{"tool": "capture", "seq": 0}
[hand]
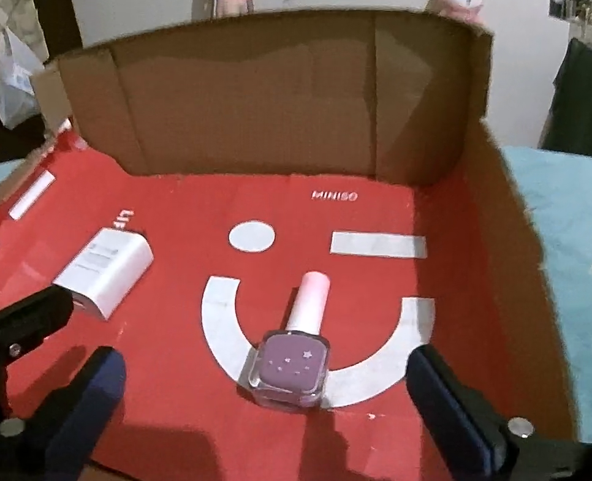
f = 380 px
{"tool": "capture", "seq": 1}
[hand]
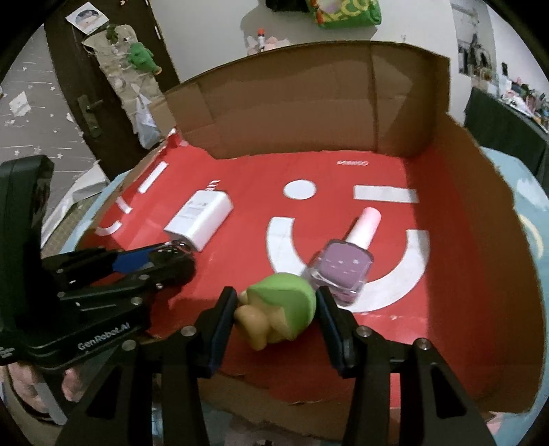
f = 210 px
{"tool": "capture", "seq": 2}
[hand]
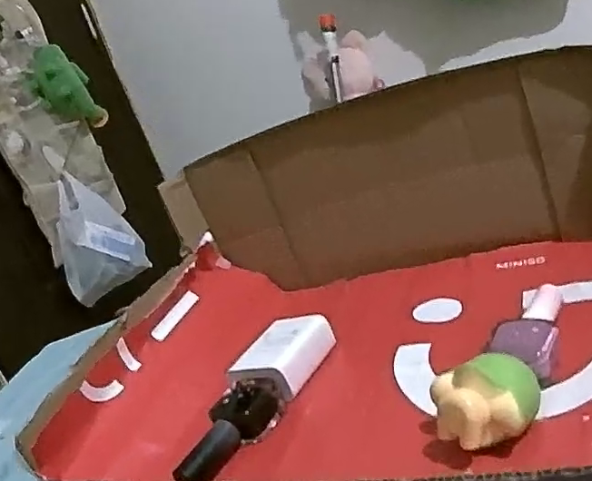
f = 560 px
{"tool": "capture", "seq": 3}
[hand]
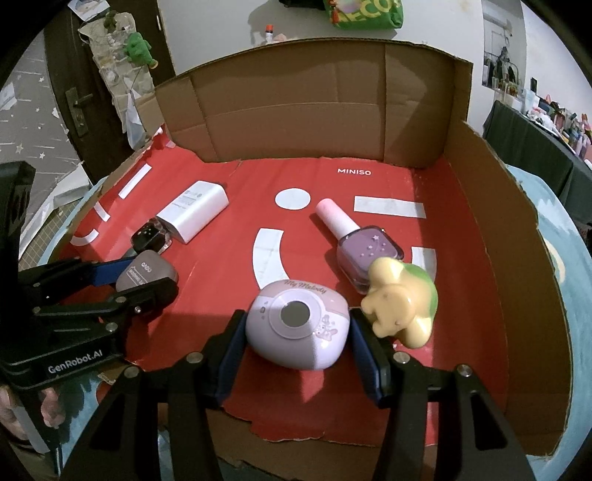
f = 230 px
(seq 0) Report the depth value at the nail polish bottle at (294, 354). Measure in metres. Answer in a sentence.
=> The nail polish bottle at (294, 354) sits about 0.168 m away.
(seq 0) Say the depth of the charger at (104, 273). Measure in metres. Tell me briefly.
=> Roughly 0.207 m.
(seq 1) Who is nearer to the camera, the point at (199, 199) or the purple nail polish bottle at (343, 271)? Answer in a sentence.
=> That's the purple nail polish bottle at (343, 271).
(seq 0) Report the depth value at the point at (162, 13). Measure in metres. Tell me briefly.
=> Close to 1.116 m.
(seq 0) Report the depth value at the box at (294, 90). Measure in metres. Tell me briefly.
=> Around 0.262 m.
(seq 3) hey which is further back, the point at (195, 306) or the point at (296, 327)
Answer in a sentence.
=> My answer is the point at (195, 306).
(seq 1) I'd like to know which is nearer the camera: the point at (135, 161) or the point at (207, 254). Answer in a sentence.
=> The point at (207, 254) sits closer.
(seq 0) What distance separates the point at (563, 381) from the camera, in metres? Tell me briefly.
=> 0.093 m from the camera.
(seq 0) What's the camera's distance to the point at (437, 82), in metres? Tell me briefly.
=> Roughly 0.234 m from the viewpoint.
